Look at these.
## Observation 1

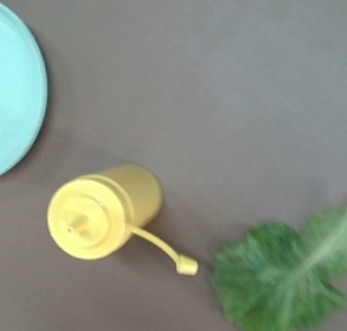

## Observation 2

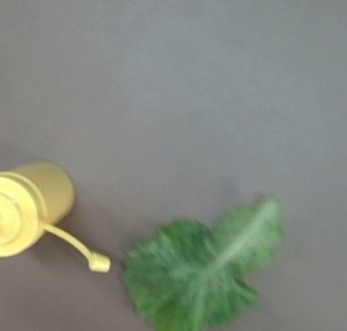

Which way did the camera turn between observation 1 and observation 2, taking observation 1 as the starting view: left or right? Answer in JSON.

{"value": "right"}

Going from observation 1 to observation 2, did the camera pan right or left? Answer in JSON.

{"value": "right"}

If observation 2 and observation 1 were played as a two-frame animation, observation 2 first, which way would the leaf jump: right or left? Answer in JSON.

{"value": "right"}

